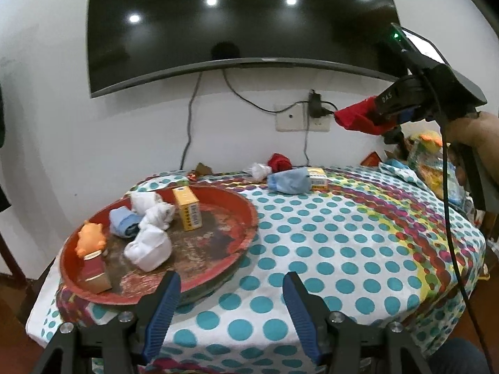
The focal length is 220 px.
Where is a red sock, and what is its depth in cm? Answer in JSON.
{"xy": [280, 161], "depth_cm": 54.0}
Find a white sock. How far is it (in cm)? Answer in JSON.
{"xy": [259, 170], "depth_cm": 53.6}
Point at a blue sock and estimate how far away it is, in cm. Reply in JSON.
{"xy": [123, 220], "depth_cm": 34.2}
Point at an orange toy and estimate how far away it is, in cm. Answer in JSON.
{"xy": [90, 241], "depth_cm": 28.9}
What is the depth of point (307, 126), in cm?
57.8
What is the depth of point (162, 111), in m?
0.556
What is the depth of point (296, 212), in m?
0.393
